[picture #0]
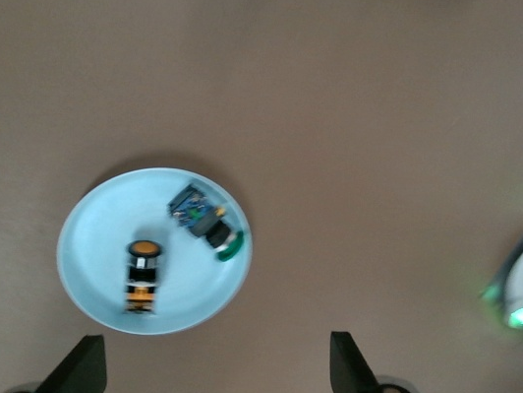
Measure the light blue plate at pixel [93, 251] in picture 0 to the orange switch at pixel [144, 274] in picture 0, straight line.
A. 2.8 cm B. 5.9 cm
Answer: B
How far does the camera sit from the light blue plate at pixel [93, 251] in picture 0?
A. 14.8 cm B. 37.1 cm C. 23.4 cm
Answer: B
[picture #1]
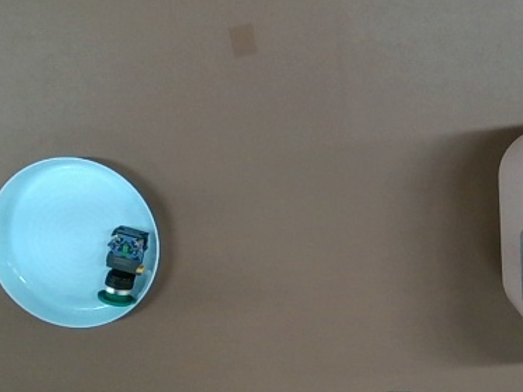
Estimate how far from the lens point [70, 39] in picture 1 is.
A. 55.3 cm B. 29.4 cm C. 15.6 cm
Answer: A
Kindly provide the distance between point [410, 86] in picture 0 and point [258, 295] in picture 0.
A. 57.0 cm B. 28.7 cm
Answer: B
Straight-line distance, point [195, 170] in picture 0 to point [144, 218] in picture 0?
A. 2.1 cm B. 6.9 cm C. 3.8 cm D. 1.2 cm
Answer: B
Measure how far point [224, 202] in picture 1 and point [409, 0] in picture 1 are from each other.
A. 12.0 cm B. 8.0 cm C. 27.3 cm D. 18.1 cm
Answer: C
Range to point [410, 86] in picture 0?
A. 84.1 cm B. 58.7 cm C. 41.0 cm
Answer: C
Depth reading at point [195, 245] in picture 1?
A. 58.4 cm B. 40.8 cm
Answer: A
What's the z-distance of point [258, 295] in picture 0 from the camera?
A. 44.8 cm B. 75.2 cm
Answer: A
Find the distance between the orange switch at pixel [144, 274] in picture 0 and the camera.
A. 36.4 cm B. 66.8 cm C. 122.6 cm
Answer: A
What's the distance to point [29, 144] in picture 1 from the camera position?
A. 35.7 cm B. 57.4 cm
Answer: B
